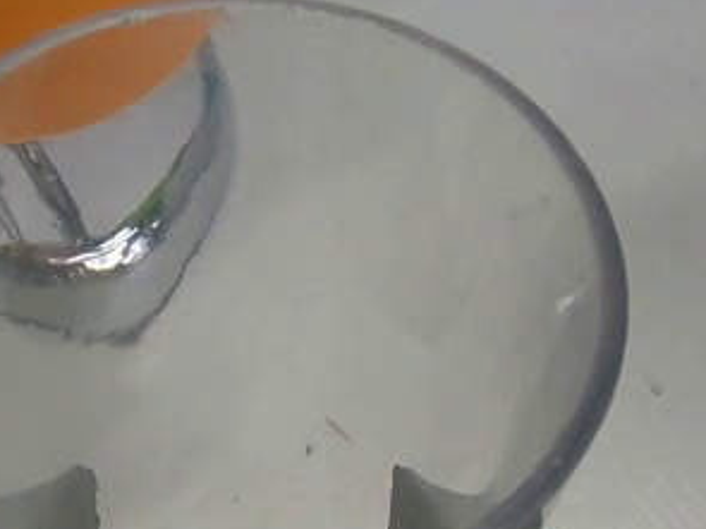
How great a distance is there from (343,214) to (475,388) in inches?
1.06

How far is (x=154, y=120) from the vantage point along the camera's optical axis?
11.0cm

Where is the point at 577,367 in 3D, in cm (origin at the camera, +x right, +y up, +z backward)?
(2.0, -0.9, -8.7)

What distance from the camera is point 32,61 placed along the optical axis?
9.9cm

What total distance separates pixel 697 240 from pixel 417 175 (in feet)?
0.888

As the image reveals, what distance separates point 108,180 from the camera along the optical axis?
0.111 meters

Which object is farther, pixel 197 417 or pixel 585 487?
pixel 585 487

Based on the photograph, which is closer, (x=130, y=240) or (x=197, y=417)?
(x=130, y=240)

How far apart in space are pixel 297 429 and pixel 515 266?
0.188ft

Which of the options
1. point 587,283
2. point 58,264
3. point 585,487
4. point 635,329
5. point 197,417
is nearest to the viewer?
point 587,283

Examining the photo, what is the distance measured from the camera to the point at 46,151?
4.12 inches

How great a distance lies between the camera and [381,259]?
0.393 feet

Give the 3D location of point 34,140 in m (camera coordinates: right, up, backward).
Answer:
(-0.035, 0.014, -0.103)

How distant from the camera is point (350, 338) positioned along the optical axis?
13.0 centimetres

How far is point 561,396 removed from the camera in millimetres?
89

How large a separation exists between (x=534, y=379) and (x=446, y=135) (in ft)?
0.094

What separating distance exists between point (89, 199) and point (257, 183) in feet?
0.068

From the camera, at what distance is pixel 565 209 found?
0.311 ft

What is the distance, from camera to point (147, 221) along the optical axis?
118 millimetres

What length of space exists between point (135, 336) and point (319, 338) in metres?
0.026

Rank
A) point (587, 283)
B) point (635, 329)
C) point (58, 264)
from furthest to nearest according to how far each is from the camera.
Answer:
1. point (635, 329)
2. point (58, 264)
3. point (587, 283)

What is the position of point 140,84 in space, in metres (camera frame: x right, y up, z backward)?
(-0.024, 0.020, -0.106)

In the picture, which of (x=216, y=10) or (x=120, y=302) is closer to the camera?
(x=216, y=10)
